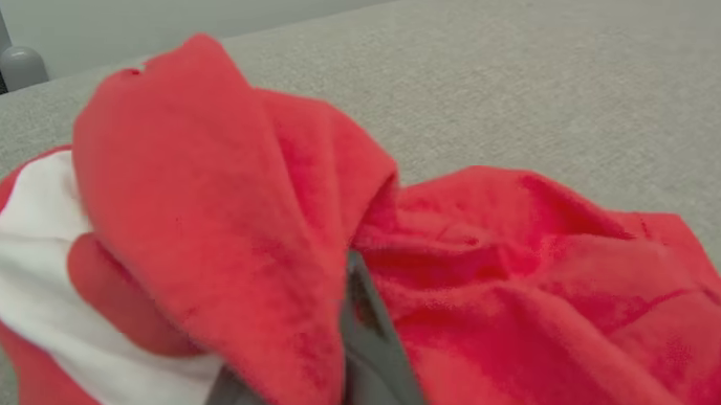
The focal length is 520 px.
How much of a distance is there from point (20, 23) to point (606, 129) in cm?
49.7

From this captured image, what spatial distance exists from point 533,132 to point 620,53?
13.7 cm

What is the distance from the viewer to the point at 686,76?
1.173 feet

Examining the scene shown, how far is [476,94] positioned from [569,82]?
69 millimetres

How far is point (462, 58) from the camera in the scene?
34.3 cm

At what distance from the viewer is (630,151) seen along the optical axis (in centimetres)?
28.6

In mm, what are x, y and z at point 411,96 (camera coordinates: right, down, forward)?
(28, -61, 303)

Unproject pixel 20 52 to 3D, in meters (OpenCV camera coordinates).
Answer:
(-0.326, -0.145, 0.472)

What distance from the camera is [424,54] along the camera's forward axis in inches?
13.44

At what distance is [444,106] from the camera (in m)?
0.299

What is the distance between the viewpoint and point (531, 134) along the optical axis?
0.286 m

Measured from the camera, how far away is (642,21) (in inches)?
16.51

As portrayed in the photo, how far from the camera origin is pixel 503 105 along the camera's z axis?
0.307 meters

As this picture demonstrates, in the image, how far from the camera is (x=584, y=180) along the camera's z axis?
261mm

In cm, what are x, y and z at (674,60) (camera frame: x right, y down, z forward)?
(21.7, -9.9, 37.4)
